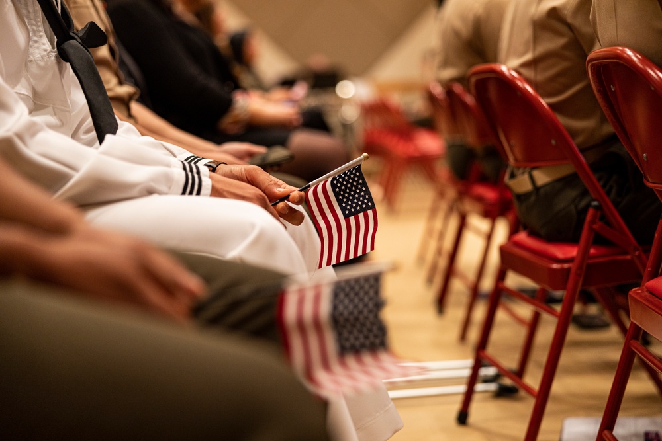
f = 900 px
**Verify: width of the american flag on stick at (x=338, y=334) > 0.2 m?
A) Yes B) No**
B) No

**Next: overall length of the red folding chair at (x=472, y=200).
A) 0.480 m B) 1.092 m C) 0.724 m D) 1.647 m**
C) 0.724 m

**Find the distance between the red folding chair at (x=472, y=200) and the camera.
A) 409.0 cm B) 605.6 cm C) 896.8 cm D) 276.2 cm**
D) 276.2 cm

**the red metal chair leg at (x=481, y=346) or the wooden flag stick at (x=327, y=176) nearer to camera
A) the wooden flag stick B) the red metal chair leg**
A) the wooden flag stick

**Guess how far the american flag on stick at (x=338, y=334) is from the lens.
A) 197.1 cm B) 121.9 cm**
B) 121.9 cm

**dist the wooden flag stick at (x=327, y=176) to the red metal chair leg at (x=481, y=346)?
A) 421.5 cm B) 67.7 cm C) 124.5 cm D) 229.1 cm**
B) 67.7 cm

